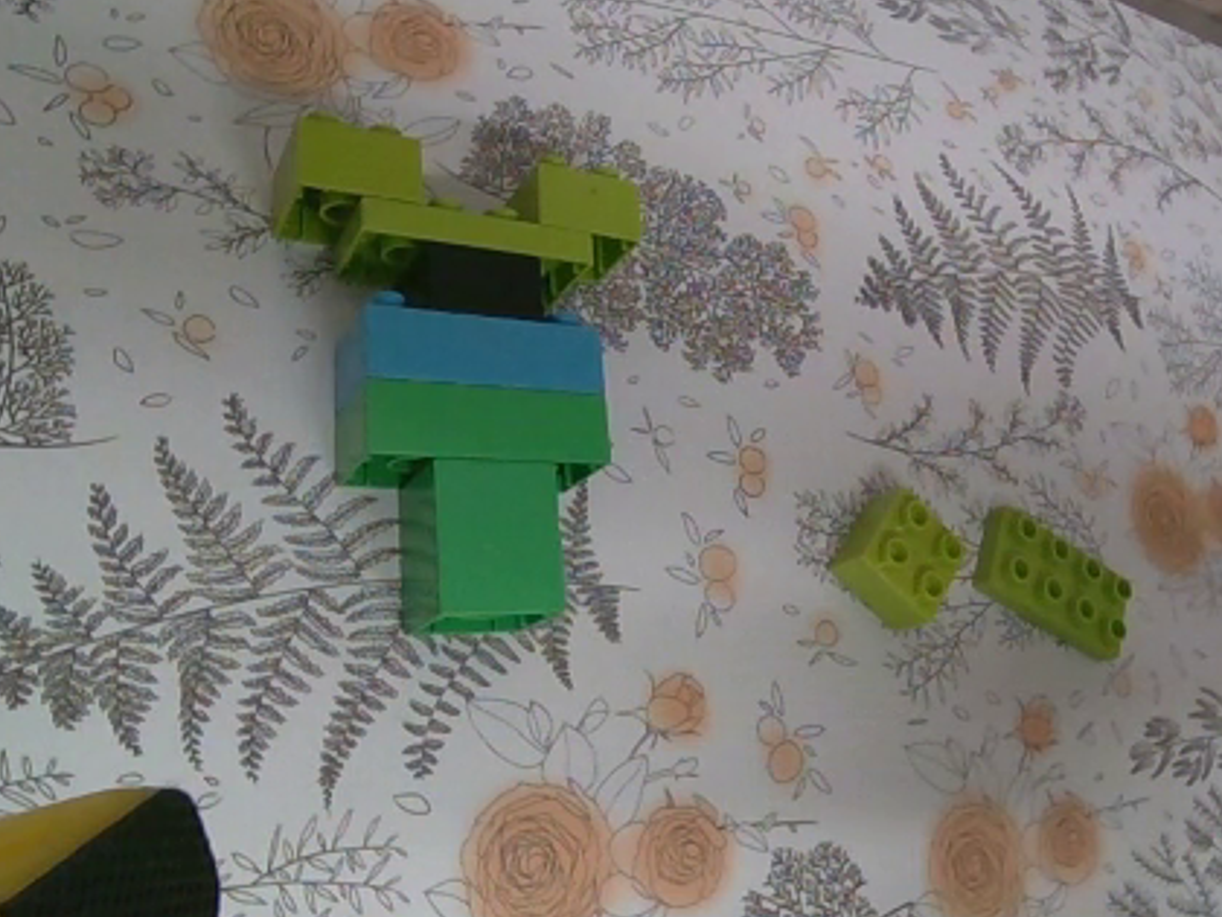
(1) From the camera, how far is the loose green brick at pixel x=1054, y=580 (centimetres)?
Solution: I'd say 39.5 cm.
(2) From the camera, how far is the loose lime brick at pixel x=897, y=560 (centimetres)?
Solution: I'd say 35.5 cm.
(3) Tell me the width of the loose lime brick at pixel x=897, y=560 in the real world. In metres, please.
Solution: Roughly 0.036 m.
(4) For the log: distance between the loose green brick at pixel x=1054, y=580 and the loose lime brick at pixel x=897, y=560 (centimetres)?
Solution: My estimate is 7.4 cm.
